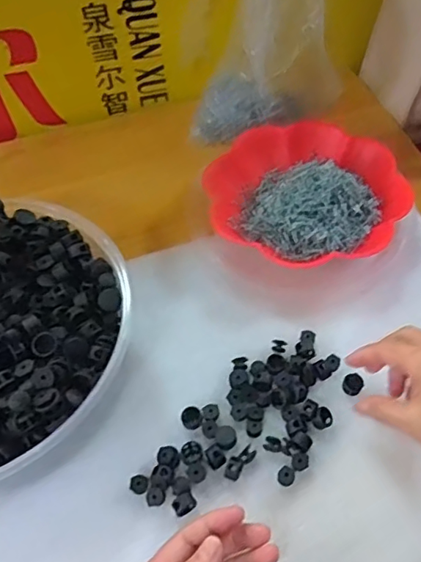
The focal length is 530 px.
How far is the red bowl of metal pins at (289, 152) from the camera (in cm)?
57.6
